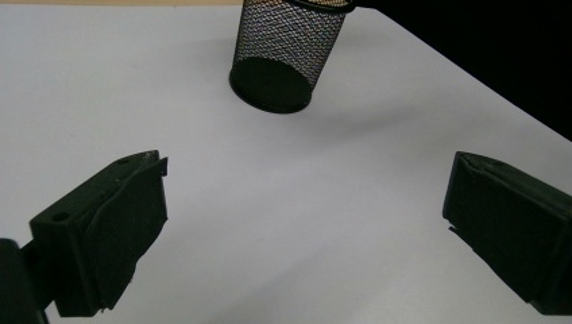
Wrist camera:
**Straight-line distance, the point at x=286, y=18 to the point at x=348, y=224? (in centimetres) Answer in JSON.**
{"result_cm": 15.3}

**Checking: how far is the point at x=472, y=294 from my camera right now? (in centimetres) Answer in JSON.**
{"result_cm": 19.7}

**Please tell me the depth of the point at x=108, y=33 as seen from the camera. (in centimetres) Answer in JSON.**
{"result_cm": 27.4}

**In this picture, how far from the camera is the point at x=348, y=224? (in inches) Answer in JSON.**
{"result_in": 8.1}

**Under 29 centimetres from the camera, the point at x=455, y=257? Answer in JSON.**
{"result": true}

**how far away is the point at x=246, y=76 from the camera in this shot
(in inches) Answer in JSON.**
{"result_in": 10.0}

